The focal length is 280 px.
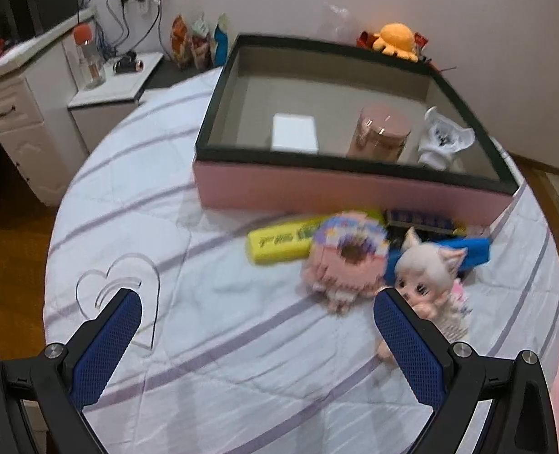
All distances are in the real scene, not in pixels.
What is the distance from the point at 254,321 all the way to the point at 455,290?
0.477ft

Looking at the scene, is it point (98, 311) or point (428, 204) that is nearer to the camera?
point (98, 311)

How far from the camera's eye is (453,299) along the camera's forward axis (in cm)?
14.9

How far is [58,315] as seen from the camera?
146mm

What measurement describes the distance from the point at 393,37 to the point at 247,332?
112.1cm

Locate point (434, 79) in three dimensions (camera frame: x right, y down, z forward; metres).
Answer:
(0.227, -0.205, 0.316)

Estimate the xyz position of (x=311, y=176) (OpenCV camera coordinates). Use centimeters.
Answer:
(2.2, -3.4, 18.6)

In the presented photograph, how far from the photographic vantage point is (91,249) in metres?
0.177

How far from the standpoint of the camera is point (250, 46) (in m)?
0.308

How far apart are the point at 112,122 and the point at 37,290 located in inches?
29.69

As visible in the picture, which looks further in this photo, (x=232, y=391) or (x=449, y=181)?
(x=449, y=181)

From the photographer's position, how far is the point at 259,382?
146mm

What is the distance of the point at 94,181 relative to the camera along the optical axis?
21.3cm

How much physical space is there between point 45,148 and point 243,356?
3.503ft

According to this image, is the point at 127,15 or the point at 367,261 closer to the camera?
the point at 367,261

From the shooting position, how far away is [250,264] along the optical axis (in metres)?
0.189

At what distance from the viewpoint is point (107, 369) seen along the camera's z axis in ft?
0.232

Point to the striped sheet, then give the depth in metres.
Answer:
(262,388), 0.144 metres
